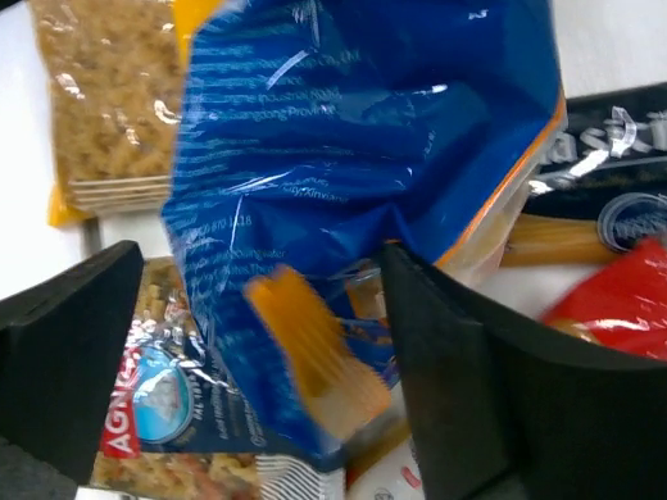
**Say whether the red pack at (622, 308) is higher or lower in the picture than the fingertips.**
lower

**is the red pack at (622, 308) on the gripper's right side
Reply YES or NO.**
YES

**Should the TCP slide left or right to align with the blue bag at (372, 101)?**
right

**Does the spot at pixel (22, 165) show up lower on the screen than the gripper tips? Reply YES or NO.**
NO

